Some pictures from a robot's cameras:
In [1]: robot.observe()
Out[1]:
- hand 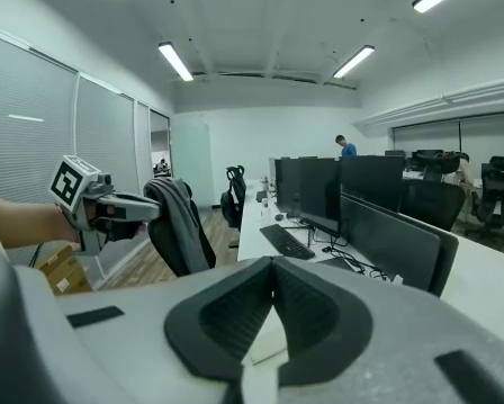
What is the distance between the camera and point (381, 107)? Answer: 3.16 meters.
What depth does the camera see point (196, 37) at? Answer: 2.14 meters.
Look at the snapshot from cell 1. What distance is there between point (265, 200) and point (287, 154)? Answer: 3.37 meters.
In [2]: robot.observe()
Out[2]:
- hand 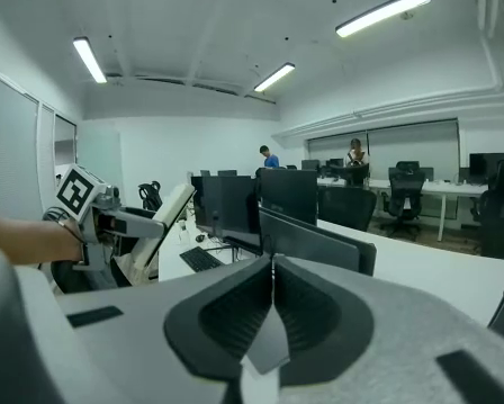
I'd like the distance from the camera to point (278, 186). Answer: 1.06 meters.
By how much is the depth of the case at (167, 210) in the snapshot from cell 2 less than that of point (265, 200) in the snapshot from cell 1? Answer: 0.91 meters.
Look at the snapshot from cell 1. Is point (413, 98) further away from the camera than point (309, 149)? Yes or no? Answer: No.
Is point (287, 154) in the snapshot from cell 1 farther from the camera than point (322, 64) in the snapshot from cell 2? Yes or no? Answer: Yes.
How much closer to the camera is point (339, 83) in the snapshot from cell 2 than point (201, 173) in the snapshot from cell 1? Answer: 1.24 meters.
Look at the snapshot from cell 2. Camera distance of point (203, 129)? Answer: 4.05 meters.
